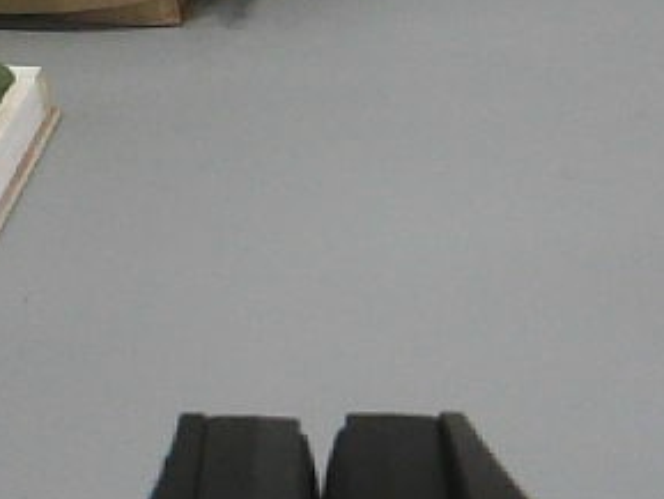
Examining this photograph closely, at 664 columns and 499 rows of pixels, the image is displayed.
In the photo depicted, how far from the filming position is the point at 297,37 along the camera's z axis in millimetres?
2056

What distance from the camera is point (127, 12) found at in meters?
2.081

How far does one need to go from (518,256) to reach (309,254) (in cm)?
28.7

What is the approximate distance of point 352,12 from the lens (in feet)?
6.989

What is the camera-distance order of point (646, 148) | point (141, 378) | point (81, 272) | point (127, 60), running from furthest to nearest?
point (127, 60) → point (646, 148) → point (81, 272) → point (141, 378)

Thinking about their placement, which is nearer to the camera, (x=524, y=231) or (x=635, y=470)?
(x=635, y=470)

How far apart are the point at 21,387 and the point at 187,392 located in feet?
0.665

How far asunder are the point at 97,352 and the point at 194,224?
0.916 ft

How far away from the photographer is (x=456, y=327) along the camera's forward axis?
57.35 inches

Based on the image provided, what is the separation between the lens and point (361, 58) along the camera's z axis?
199.2cm

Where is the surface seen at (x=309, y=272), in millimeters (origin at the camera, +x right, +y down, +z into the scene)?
(-31, 31, 1546)

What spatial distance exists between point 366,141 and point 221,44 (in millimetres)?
415

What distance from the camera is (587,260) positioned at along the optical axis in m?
1.555

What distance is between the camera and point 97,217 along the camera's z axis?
1651mm

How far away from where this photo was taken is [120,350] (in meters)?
1.436

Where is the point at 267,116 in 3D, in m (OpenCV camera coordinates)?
(-0.105, -0.219, 1.854)

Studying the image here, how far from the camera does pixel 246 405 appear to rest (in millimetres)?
1324

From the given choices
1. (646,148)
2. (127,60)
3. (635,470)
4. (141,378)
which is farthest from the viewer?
(127,60)

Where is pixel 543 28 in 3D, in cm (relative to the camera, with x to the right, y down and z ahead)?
(38.6, -40.4, 206.6)

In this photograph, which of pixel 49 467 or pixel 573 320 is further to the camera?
pixel 573 320

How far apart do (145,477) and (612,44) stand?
1204 mm

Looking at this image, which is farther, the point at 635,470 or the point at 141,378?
the point at 141,378

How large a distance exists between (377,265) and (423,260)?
2.49 inches
